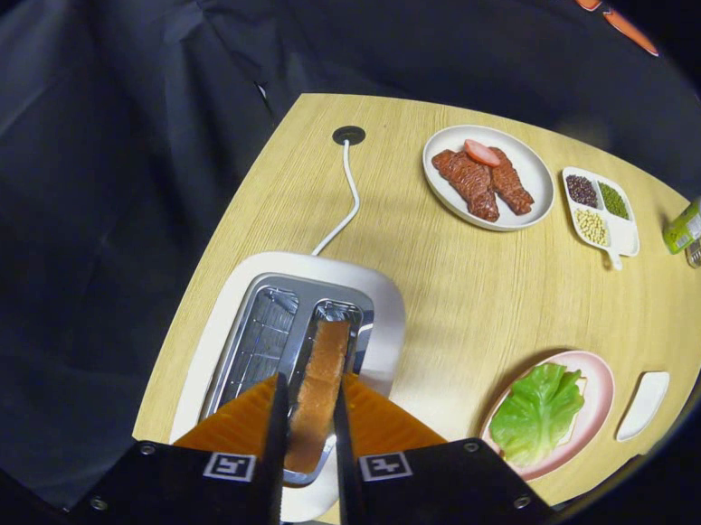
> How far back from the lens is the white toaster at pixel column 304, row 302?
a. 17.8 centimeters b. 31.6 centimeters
a
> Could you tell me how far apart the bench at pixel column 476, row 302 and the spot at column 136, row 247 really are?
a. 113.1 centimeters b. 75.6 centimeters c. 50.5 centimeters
b
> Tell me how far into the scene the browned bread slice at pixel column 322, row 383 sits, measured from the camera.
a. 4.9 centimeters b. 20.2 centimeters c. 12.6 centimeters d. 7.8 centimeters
c
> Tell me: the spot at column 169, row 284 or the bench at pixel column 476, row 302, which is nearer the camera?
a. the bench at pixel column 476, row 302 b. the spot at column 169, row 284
a
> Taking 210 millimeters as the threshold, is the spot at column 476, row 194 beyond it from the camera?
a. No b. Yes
b
